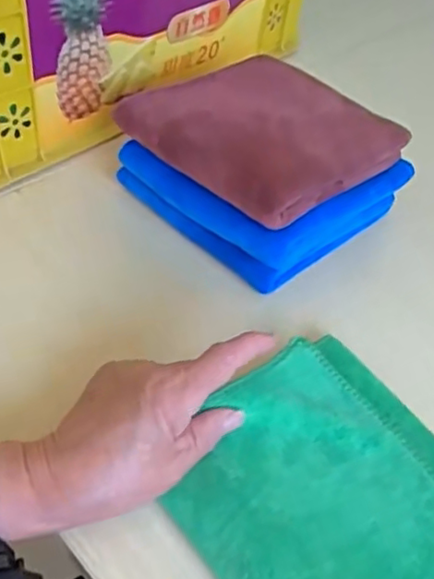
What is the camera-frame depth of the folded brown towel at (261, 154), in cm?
49.4
